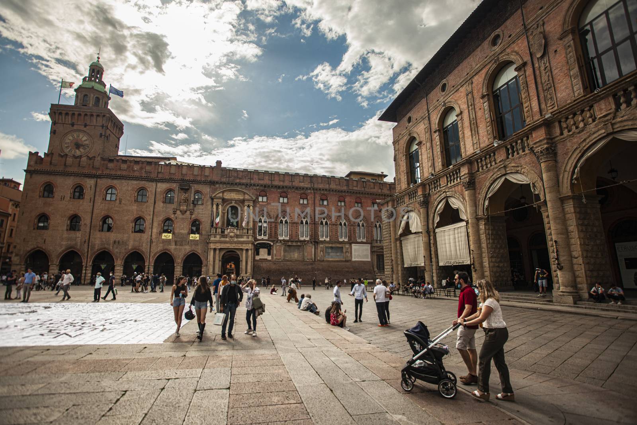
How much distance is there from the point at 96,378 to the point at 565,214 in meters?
14.1

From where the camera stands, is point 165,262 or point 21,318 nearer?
point 21,318

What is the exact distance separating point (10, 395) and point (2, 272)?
126 feet

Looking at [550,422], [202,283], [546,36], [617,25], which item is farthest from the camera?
[546,36]

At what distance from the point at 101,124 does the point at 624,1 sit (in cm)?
4283

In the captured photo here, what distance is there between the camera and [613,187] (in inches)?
591

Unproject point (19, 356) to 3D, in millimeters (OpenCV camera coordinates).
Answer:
(-2913, 1401, 2908)

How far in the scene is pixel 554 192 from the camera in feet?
36.7

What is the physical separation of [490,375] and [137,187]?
36624 mm

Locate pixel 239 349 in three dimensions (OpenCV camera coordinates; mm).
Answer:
(-1595, 2770, 6051)

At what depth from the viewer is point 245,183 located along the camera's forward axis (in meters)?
36.3

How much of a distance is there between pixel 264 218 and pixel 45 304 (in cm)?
3036

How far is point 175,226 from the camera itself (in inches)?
1304

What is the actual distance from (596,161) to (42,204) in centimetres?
4310

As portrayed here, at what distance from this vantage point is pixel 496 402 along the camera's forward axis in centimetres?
379

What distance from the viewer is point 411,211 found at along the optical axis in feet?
67.7

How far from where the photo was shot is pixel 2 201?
632 centimetres

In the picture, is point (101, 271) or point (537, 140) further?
point (101, 271)

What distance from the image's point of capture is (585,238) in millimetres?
10586

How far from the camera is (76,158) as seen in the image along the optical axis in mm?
32250

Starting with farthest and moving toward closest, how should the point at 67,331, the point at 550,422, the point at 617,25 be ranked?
the point at 617,25
the point at 67,331
the point at 550,422

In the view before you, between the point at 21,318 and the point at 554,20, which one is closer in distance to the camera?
the point at 21,318

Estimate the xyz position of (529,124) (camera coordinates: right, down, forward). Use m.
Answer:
(8.83, -3.70, 12.49)
